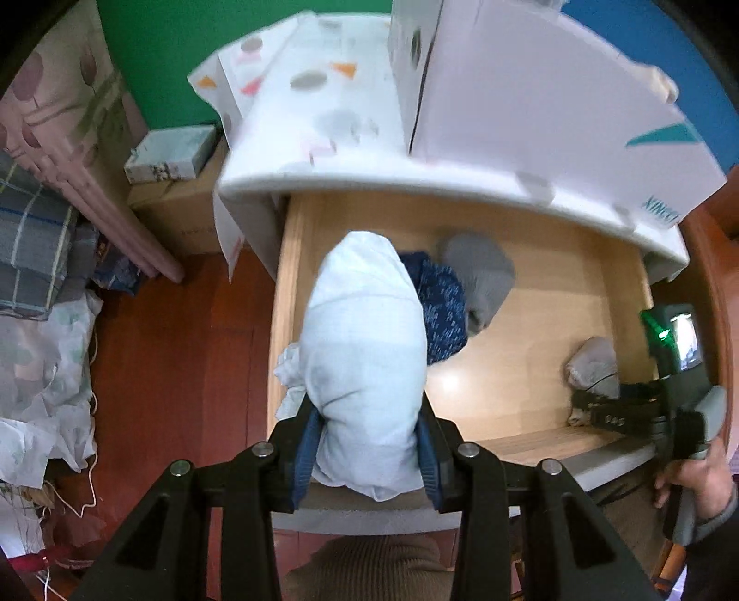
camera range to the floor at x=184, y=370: 554mm
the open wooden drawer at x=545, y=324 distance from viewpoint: 274mm
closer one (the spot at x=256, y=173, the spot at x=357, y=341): the spot at x=357, y=341
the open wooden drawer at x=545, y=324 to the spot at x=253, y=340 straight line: 541mm
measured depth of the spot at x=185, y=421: 526mm
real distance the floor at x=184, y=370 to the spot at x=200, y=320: 123mm
